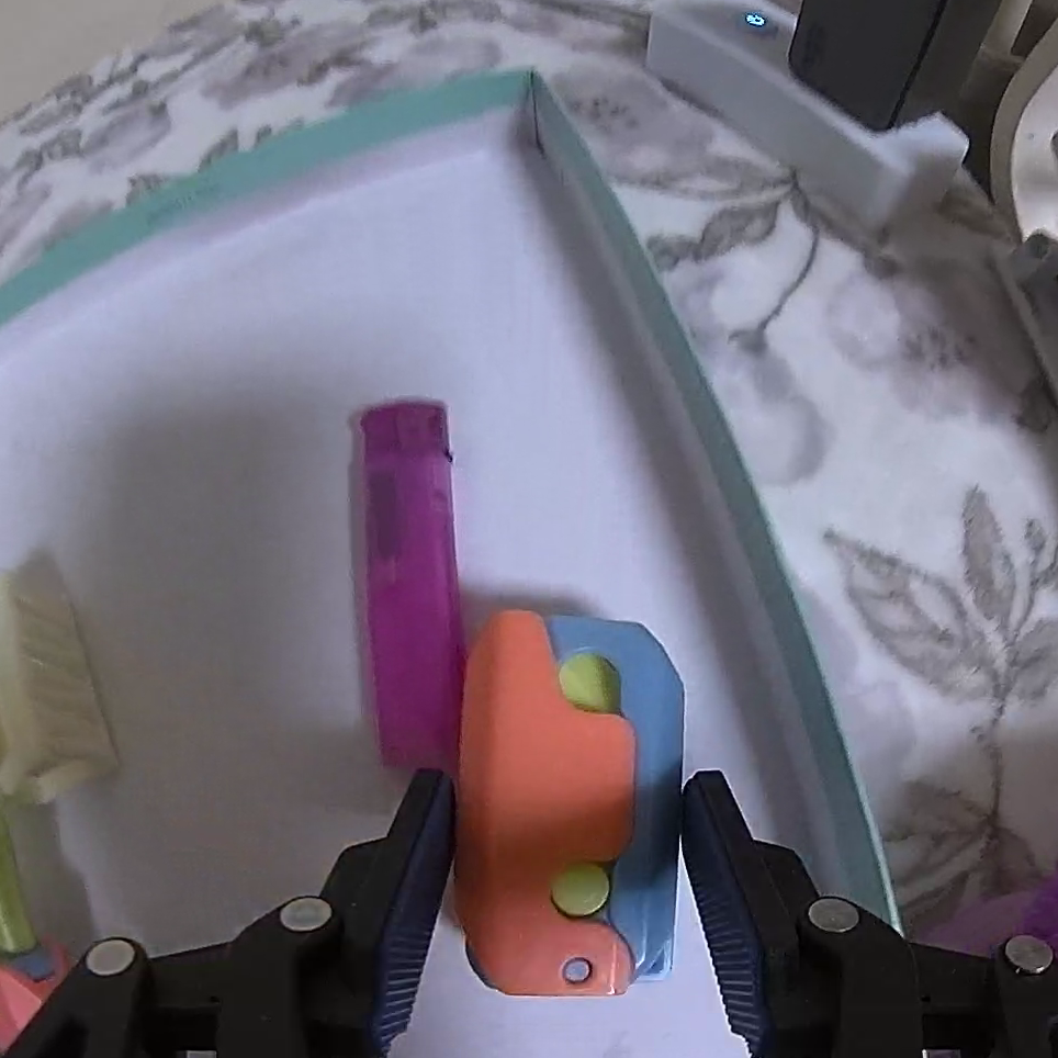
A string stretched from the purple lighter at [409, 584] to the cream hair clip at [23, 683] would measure 93 mm.
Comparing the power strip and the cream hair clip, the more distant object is the power strip.
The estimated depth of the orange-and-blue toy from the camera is 112 mm.
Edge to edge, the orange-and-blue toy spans 40 mm.
